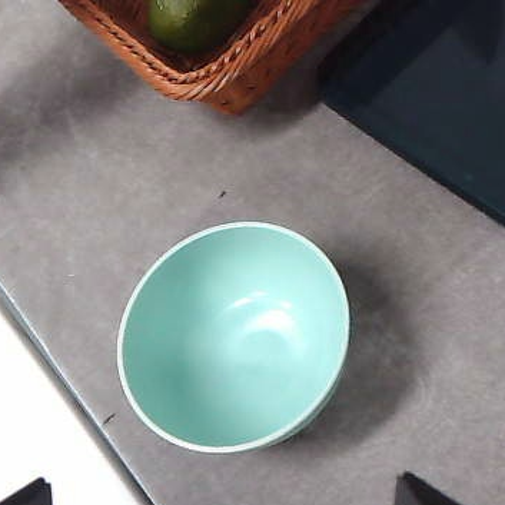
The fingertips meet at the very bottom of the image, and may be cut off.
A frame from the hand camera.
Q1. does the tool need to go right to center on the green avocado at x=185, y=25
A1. nope

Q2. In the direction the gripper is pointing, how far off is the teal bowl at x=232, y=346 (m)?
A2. Around 0.240 meters to go.

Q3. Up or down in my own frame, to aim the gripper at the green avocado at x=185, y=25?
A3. You'd move up.

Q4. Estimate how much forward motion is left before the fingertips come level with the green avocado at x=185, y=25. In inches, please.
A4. Approx. 15.0 inches.

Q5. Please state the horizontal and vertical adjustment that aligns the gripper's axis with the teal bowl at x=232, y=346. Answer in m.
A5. Move the gripper 0.005 meters to the right and 0.065 meters down.

